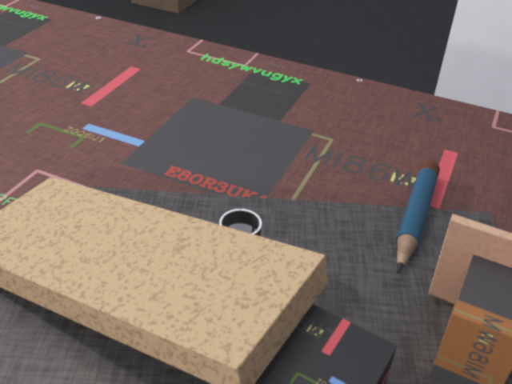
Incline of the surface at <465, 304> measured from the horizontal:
0 degrees
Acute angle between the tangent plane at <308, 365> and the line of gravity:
90 degrees
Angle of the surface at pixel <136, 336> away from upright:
0 degrees
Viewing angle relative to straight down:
51 degrees
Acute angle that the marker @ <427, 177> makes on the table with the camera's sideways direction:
68 degrees
